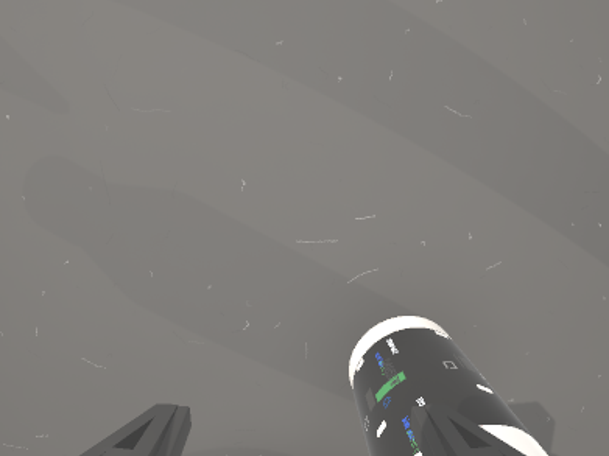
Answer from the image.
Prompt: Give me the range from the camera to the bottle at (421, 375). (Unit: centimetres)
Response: 15.5

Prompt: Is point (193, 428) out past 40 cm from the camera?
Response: no

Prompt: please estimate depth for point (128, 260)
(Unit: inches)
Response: 8.1

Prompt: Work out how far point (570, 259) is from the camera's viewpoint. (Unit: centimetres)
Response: 21.0

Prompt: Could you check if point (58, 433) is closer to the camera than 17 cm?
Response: no

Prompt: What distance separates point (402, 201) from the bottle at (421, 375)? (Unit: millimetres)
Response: 78

